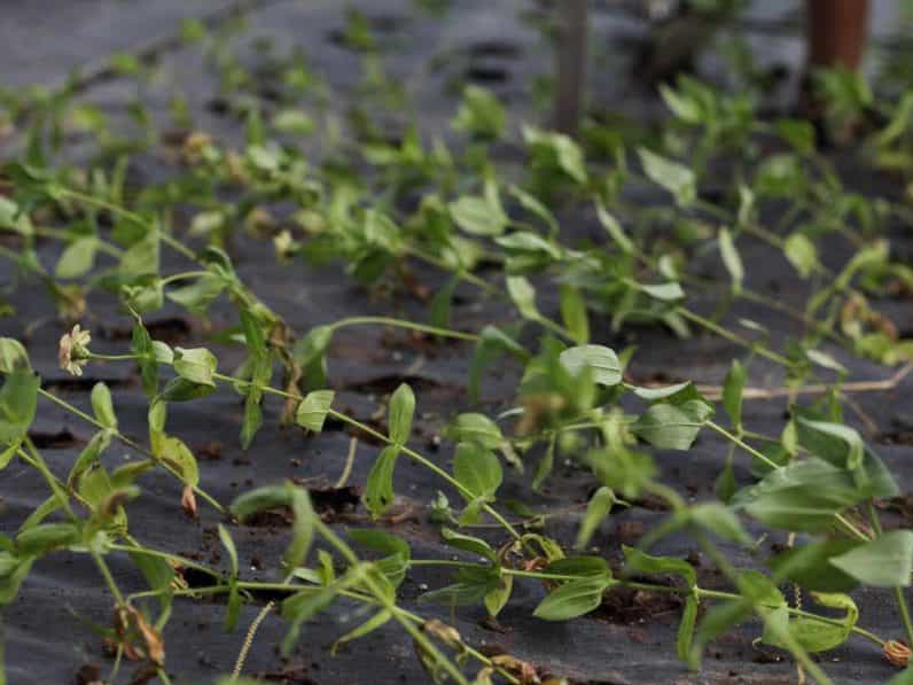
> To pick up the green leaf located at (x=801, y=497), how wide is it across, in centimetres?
roughly 3.5 cm
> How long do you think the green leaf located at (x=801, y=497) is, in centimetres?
roughly 6.6 cm
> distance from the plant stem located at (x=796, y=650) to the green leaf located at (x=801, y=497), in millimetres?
roughly 115 mm
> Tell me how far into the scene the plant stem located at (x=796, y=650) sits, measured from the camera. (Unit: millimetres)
roughly 971 mm
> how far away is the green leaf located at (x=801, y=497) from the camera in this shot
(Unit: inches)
roughly 42.0 in
